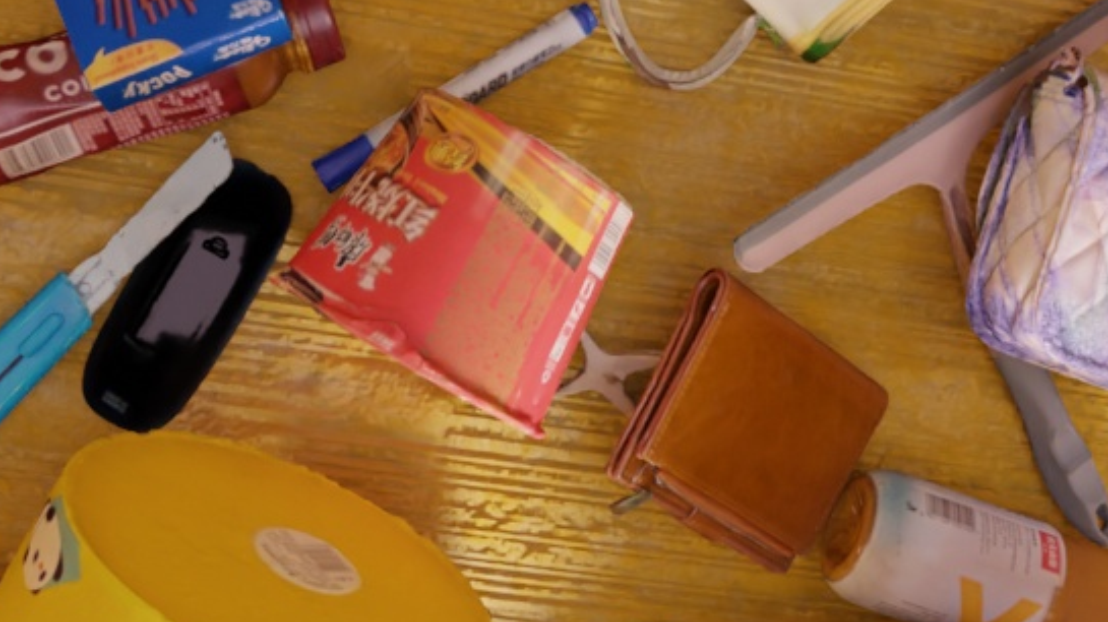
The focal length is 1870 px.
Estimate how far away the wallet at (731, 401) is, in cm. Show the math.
Opposite edges: (802, 325), (690, 528)
Real size ≈ 10.7 cm
Size in pixels = sqrt((802 - 690)^2 + (528 - 325)^2) = 232 px
Distance from the camera = focal length * real size / size in pixels = 1870 * 10.7 / 232 = 86.2 cm
